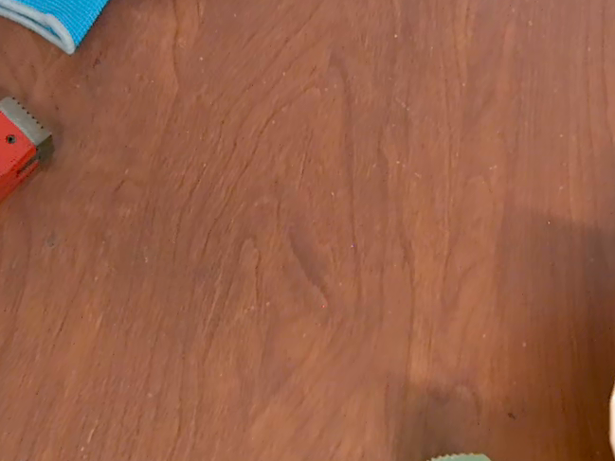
**Under 220mm from the camera, the spot at pixel column 97, row 204?**
no

**Under 200mm from the camera, the spot at pixel column 464, row 100?**
no

**Under 210mm from the camera, the spot at pixel column 42, row 44?**
no

**Under 200mm from the camera, the spot at pixel column 391, row 232?**
no

**Under 160mm from the camera, the spot at pixel column 184, row 248?**
no

**Under 420mm from the camera, the spot at pixel column 451, row 395?**
yes

**What's the camera's distance to the spot at pixel column 498, row 288, in millimetres? Tell me briefly.**
It's 347mm away.

**Taking depth into account, what's the distance between the spot at pixel column 498, row 288 and the spot at pixel column 42, row 44, in millimetres? Tell me briefly.**
That's roughly 268mm.

